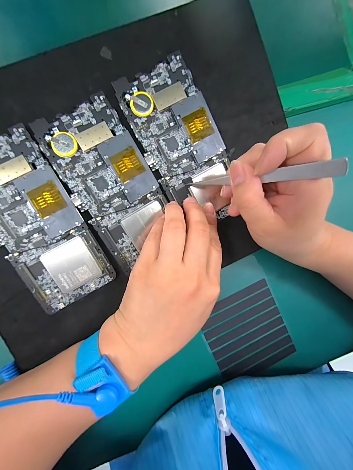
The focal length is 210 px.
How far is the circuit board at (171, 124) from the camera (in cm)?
20.1
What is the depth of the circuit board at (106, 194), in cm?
19.3
